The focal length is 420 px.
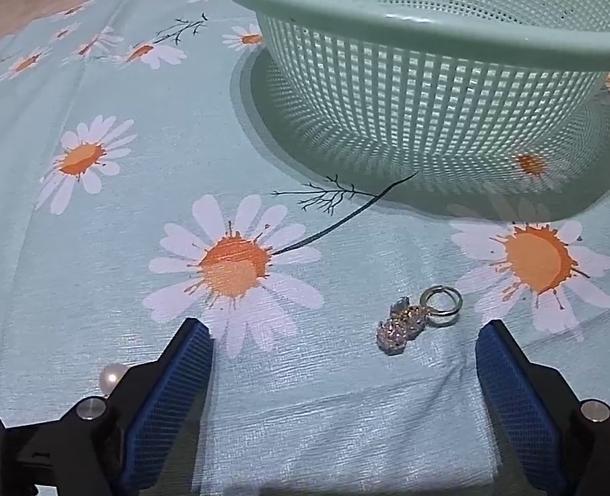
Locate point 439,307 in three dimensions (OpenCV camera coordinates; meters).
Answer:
(0.040, 0.018, 0.121)

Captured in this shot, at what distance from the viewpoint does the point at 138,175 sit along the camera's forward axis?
16.4 cm

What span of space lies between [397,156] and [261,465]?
0.12 m

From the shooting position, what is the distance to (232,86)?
19.9cm

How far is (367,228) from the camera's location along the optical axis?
0.14 metres

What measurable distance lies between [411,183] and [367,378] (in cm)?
7.8

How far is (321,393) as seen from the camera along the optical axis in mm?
109

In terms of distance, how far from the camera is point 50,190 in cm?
16.6

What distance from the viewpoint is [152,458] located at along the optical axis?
75 mm

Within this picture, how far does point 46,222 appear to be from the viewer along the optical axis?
0.16 metres

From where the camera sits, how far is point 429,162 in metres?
0.16

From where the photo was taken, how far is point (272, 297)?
0.418 ft

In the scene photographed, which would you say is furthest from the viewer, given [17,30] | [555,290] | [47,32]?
[17,30]

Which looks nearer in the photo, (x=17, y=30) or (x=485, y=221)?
(x=485, y=221)

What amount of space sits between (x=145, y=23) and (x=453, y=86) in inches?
10.56

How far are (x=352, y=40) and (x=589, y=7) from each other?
0.17 metres

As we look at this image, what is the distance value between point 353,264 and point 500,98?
0.232 ft

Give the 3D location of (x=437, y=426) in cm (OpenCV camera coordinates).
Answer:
(3.4, 4.9, 10.1)

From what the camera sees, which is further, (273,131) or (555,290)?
(273,131)

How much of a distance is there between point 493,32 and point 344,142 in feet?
0.29

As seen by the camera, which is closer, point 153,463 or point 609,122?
point 153,463

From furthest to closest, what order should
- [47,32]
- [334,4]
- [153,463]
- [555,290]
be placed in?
[47,32], [555,290], [334,4], [153,463]

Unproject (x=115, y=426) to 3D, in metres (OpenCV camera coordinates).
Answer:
(-0.038, 0.036, 0.072)
